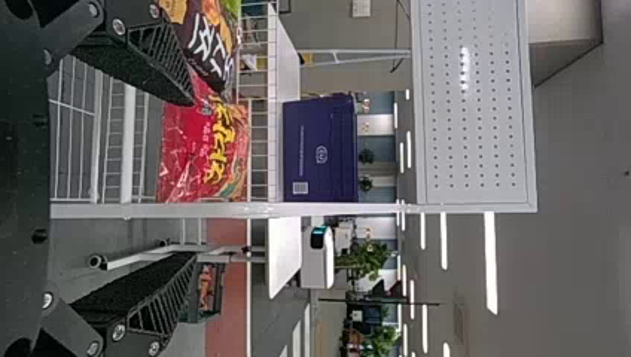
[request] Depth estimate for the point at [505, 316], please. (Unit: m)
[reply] 3.60 m
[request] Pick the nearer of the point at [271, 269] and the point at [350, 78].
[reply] the point at [271, 269]
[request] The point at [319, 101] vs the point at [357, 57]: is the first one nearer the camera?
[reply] yes
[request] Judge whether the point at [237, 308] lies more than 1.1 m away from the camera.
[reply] yes
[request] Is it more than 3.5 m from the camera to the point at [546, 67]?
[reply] no
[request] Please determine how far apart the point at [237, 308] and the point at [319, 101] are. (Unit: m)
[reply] 1.97 m
